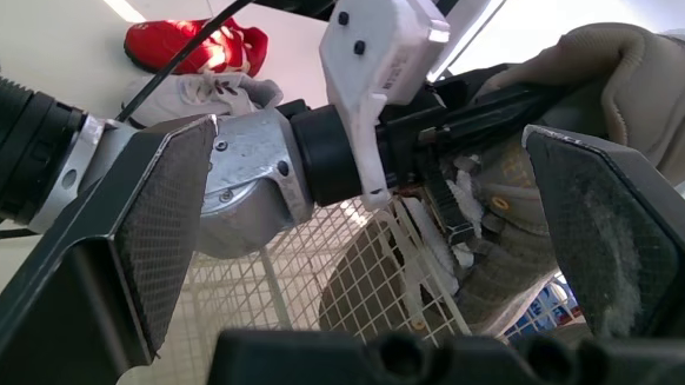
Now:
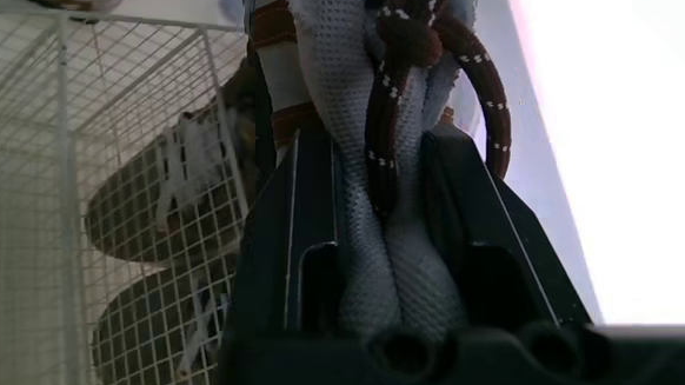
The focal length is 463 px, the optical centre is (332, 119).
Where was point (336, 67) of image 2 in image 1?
moved
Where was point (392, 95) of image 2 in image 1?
moved
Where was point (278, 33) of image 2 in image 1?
moved
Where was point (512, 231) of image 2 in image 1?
on the gripper
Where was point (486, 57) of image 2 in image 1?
moved
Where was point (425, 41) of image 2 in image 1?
moved
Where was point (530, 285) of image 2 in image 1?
on the gripper
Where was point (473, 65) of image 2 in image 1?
moved
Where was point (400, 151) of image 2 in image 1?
moved
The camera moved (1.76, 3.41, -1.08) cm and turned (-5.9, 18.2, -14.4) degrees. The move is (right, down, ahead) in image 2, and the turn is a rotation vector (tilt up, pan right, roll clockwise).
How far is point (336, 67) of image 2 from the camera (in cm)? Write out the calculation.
Same point in image 1: it moved, so can't triangulate
Depth by eye: about 7.5 cm
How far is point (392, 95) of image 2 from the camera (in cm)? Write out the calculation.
Same point in image 1: it moved, so can't triangulate
Depth by eye: about 7.1 cm
